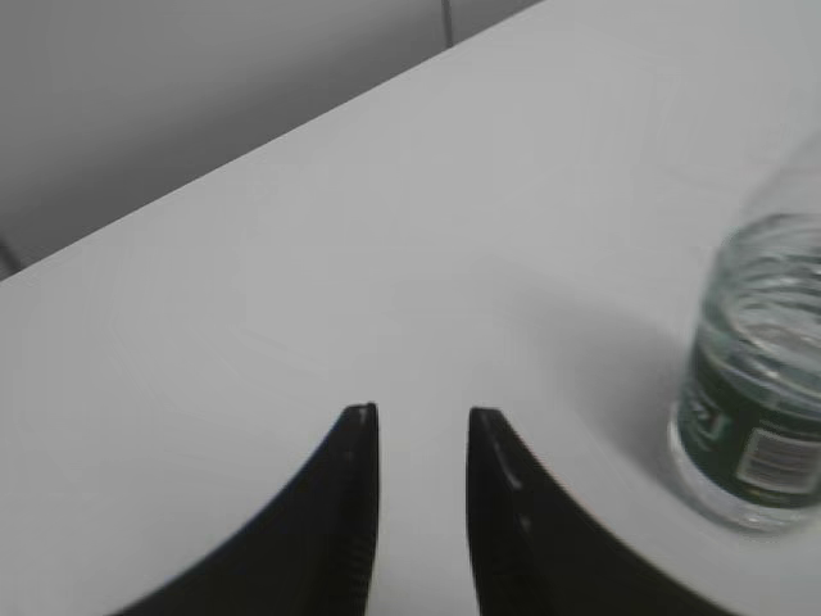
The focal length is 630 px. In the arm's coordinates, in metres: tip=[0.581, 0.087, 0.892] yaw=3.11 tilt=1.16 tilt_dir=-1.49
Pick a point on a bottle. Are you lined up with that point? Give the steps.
Bottle: pixel (745, 422)
Spot straight below the gripper: below the image
Error right in the image ≈ 0.075 m
Error up in the image ≈ 0.032 m
Image right, in the arm's axes = (cos(yaw), sin(yaw)) = (cos(3.11), sin(3.11)) = (-1.000, 0.032)
Image up, in the arm's axes = (-sin(yaw), cos(yaw)) = (-0.032, -1.000)
Move = error right * image right + error up * image up = 0.075 * (-1.000, 0.032) + 0.032 * (-0.032, -1.000) = (-0.076, -0.030) m
New position = tip + move = (0.581, 0.087) + (-0.076, -0.030) = (0.505, 0.057) m
Length of the move = sqrt((-0.076)^2 + (-0.030)^2) = 0.082 m
Lined up (within 0.02 m)? 0.082 >= 0.02, so no
